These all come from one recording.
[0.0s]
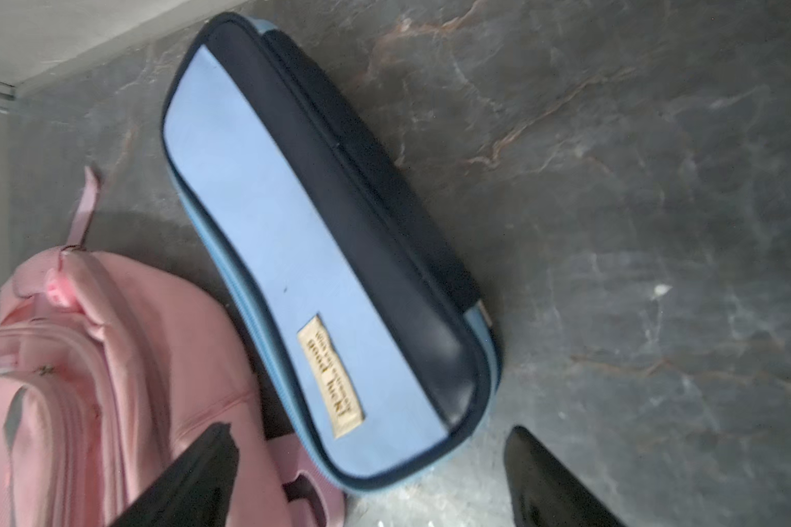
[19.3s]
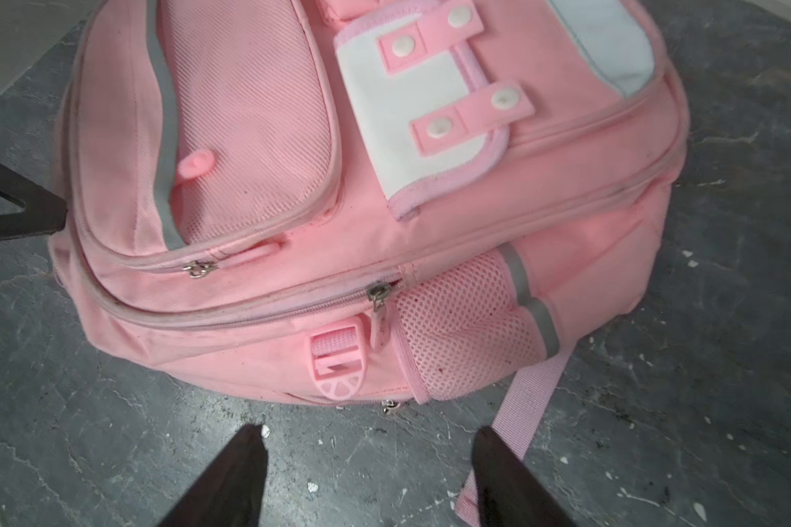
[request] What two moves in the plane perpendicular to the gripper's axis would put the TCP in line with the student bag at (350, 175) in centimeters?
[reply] Slide 0.9 centimetres to the left and 3.4 centimetres up.
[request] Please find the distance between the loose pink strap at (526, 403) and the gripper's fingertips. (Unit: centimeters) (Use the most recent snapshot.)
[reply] approx 19.0 centimetres
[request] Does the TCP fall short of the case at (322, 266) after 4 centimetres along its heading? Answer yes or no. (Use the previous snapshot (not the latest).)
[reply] Yes
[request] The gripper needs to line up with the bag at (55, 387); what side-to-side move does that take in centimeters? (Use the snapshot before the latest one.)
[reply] Roughly 19.9 centimetres to the left.
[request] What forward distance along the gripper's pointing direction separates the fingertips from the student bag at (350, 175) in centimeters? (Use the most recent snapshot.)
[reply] It's 11.9 centimetres.
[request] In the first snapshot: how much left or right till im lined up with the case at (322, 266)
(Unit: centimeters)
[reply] Maybe 2.1 centimetres to the left.
